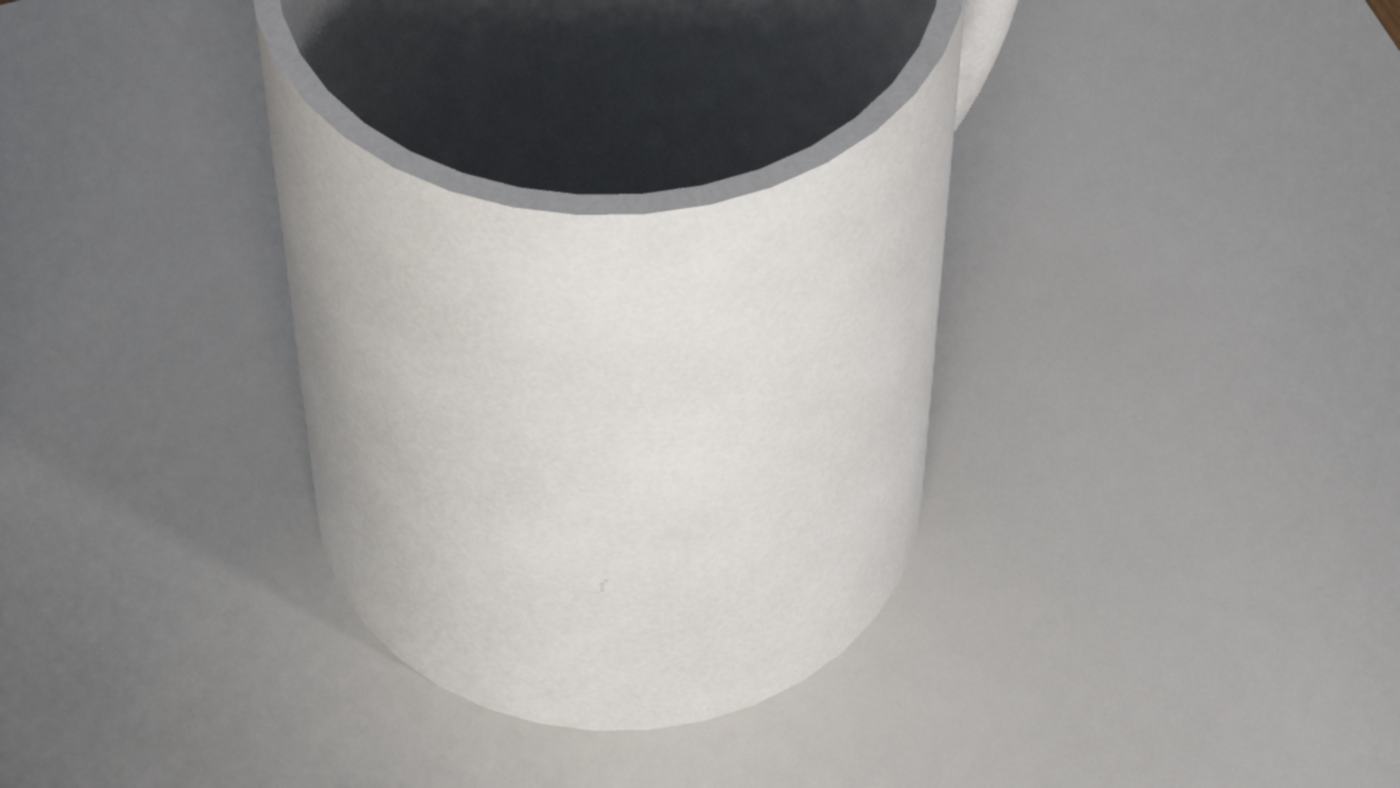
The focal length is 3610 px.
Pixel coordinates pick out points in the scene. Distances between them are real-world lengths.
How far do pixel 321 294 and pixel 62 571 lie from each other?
0.08 metres

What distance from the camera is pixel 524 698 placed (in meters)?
0.46

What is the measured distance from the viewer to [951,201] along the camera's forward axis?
526mm

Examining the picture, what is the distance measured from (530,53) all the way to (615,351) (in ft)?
0.28

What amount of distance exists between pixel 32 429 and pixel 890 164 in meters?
0.15

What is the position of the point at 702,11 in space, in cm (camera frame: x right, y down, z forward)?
(0.0, -5.0, 47.5)

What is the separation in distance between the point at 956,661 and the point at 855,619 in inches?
0.57

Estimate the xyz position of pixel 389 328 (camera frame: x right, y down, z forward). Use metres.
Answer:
(-0.036, -0.008, 0.418)

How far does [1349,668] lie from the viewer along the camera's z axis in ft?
1.55

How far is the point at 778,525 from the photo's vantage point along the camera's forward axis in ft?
1.45

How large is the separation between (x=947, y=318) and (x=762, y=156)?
40 mm

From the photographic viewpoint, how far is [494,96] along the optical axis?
48.4 centimetres

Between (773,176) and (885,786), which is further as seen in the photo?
(885,786)

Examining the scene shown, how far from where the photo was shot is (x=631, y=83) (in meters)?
0.49

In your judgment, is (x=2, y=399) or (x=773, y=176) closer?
(x=773, y=176)

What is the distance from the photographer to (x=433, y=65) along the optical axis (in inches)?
18.62

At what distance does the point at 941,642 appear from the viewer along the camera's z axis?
1.561 feet

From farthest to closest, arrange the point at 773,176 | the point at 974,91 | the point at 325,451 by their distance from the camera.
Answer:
the point at 974,91
the point at 325,451
the point at 773,176

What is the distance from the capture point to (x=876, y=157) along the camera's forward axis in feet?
1.32

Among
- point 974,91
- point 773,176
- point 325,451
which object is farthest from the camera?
point 974,91

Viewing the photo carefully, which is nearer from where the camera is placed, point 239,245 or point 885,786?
point 885,786

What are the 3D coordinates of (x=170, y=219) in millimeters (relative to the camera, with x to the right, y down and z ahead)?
(-77, -25, 523)
